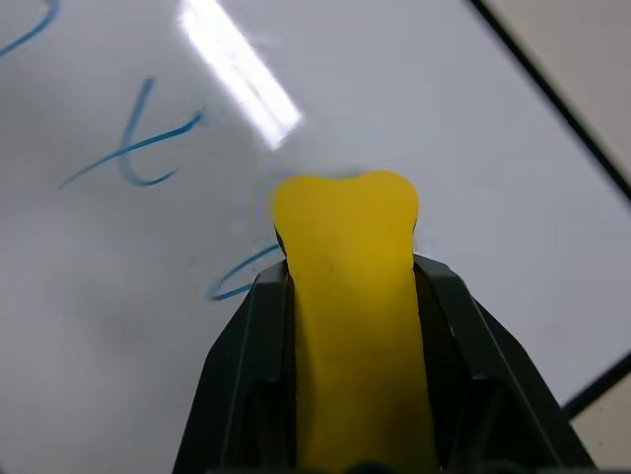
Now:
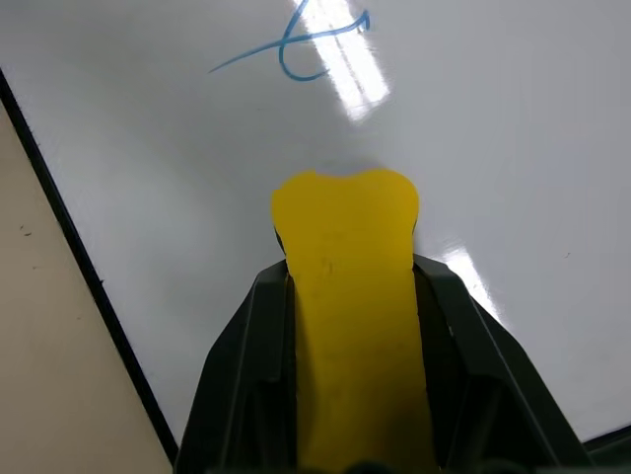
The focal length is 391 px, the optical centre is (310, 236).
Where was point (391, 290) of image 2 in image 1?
moved
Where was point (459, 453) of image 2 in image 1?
on the gripper
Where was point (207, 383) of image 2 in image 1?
on the gripper
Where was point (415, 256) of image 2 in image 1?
on the gripper
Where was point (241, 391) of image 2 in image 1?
on the gripper
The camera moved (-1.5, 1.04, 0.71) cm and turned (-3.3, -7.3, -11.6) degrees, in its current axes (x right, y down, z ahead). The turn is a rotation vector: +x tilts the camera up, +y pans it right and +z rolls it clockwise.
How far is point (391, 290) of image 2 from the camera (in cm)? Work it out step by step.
Same point in image 1: it moved, so can't triangulate
Depth by eye ≈ 8.2 cm
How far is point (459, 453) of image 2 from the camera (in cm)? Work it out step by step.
Same point in image 1: it moves with the camera, so can't triangulate
Depth by eye ≈ 6.7 cm
